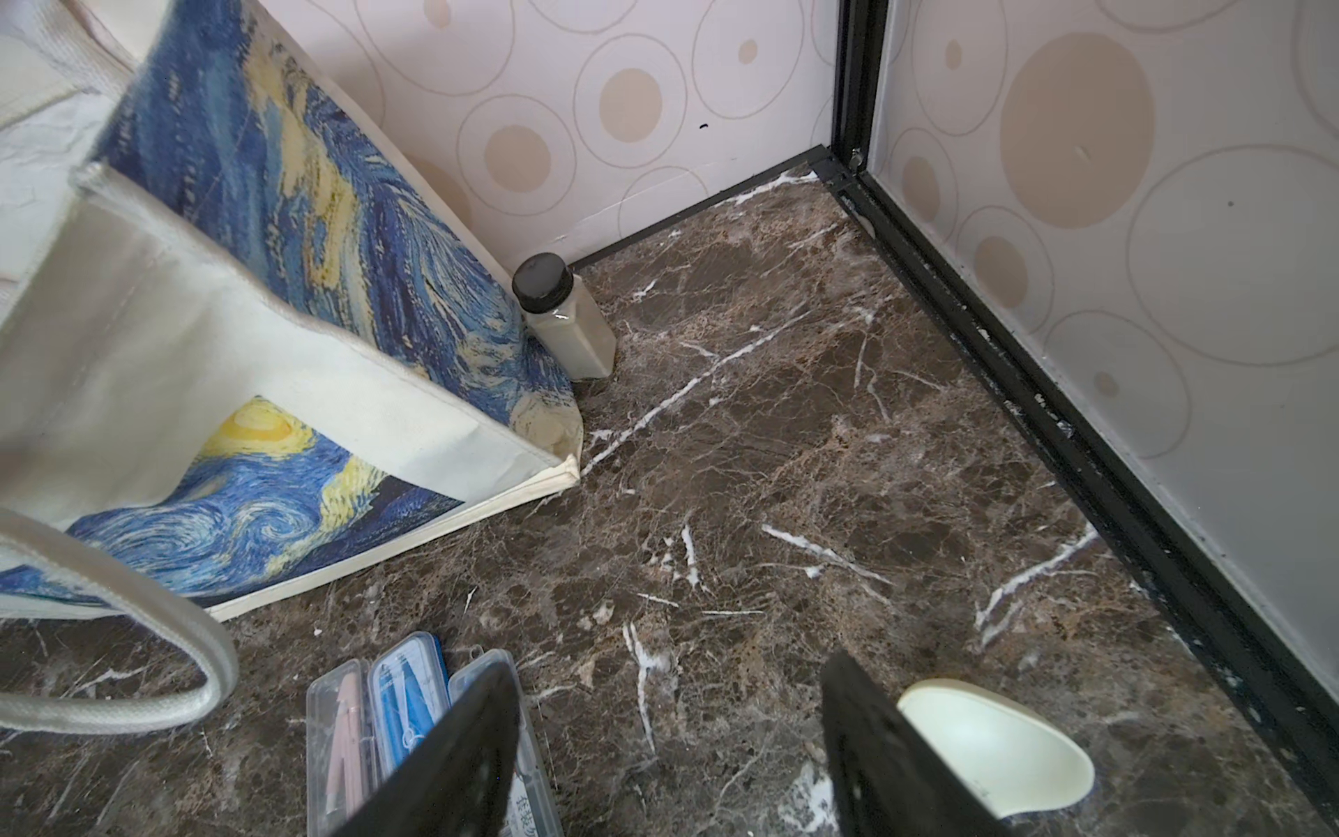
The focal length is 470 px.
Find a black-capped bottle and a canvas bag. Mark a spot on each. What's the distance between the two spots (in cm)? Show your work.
Black-capped bottle: pixel (566, 319), depth ≈ 34.0 cm
Canvas bag: pixel (144, 347), depth ≈ 15.1 cm
Gap across the image ≈ 10.6 cm
Depth gap = 34.0 − 15.1 = 18.9 cm
Distance = √(gap across the image² + depth gap²) = √(10.6² + 18.9²) = 21.7 cm
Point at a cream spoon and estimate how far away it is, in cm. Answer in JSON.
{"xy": [992, 748], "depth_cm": 22.2}
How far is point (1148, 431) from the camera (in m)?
0.305
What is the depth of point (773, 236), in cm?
43.4
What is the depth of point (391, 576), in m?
0.379
